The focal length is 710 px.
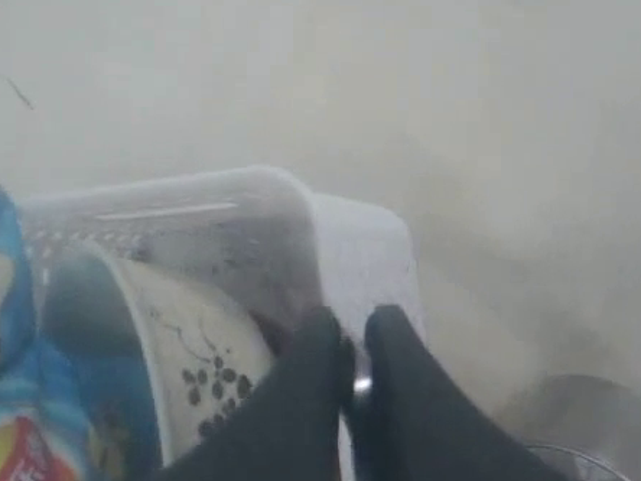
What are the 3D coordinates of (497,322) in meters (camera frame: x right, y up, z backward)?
(0.061, -0.028, -0.247)

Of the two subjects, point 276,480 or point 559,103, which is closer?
point 276,480

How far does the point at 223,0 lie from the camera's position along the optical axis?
0.294 m

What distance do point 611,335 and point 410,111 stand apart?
10.3cm

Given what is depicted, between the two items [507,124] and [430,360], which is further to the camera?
[507,124]

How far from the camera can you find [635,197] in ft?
0.734

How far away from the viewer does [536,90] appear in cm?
23.6

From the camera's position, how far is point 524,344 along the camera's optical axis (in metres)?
0.244

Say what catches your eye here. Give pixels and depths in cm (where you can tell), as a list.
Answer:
- cream floral bowl [194, 363]
- steel cup [601, 429]: 23.5 cm
- white basket [337, 246]

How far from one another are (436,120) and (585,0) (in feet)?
0.209

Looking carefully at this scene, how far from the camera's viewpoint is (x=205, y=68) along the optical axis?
0.299 m

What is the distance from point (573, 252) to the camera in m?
0.234

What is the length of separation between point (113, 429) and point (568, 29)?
187 millimetres

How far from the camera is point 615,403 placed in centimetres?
23.2

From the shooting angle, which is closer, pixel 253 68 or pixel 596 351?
pixel 596 351

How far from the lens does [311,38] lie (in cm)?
27.5

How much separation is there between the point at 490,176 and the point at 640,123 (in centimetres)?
5.1

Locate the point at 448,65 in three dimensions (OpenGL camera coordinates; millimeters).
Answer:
(46, 63, -250)
